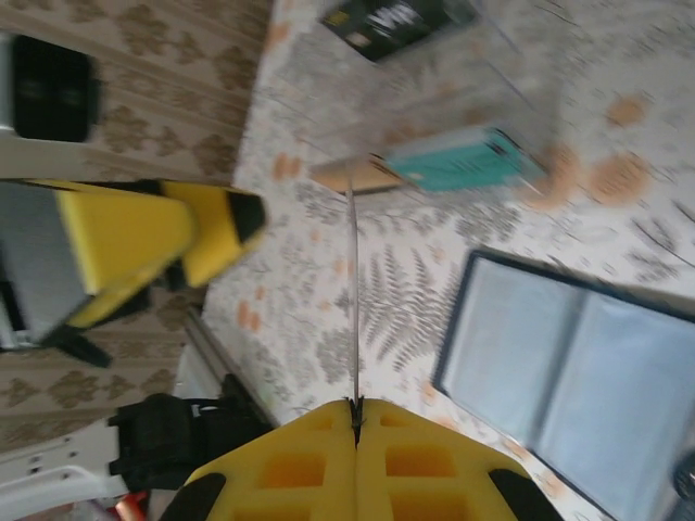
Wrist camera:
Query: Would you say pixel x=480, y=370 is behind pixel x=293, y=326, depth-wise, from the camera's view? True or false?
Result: false
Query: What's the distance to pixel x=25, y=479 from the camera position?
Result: about 36.2 centimeters
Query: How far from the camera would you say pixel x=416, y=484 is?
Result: about 5.9 centimeters
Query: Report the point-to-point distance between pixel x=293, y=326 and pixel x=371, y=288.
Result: about 13.3 centimeters
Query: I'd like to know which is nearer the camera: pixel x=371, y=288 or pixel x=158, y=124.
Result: pixel x=371, y=288
